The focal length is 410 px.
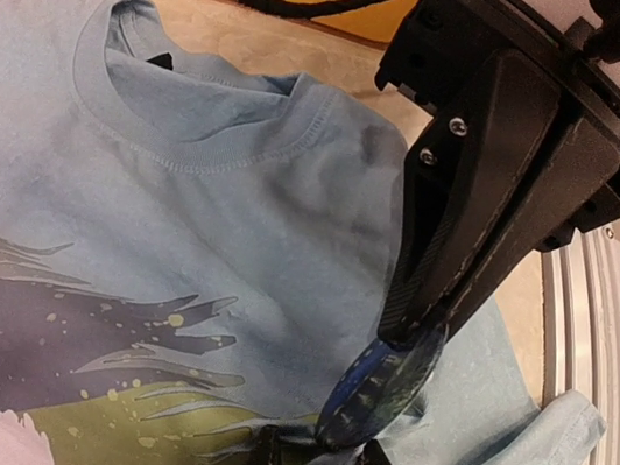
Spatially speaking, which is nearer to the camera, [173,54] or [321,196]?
[321,196]

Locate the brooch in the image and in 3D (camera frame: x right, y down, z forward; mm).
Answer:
(379,390), at (16, 36, 89)

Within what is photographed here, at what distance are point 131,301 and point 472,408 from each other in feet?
0.53

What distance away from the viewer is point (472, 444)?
16.5 cm

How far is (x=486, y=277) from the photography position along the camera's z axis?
0.09m

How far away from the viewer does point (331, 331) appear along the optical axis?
6.72 inches

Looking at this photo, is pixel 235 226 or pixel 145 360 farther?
pixel 235 226

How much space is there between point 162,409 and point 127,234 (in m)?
0.07

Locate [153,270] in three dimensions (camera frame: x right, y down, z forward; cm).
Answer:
(-6.5, 1.6, 16.2)

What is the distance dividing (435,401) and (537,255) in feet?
0.45

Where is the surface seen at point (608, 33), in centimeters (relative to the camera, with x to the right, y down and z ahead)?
(7.2, -4.8, 7.3)

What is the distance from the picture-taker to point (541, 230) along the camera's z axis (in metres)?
0.09

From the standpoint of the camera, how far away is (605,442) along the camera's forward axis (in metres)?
0.19

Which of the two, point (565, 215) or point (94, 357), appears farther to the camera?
point (94, 357)

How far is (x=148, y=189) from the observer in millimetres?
176

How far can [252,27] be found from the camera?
26.4cm

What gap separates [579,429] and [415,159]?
191 millimetres

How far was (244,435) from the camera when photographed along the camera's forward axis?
0.14 meters

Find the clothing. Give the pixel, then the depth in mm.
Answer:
(229, 224), 184 mm
